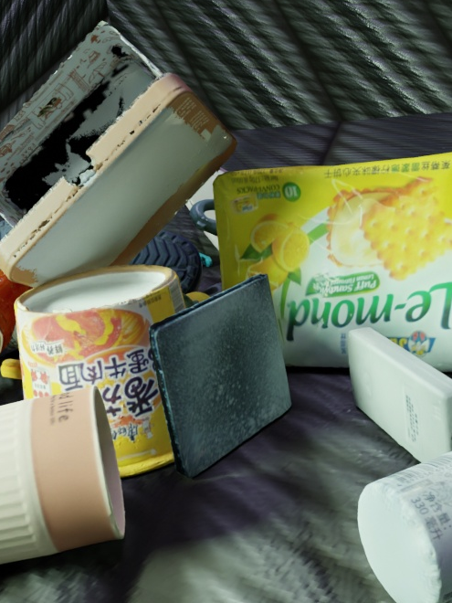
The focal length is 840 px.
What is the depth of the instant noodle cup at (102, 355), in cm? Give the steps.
Endpoints: (124, 266), (124, 477)
True span: about 14.3 cm
Apparent span = 477 - 266 = 211 px
Distance from the camera = focal length * true span / apparent span = 840 * 14.3 / 211 = 56.9 cm
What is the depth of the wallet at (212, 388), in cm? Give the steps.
Endpoints: (264, 276), (185, 475)
True span: about 13.8 cm
Apparent span = sqrt((264 - 185)^2 + (475 - 276)^2) = 214 px
Distance from the camera = focal length * true span / apparent span = 840 * 13.8 / 214 = 54.2 cm
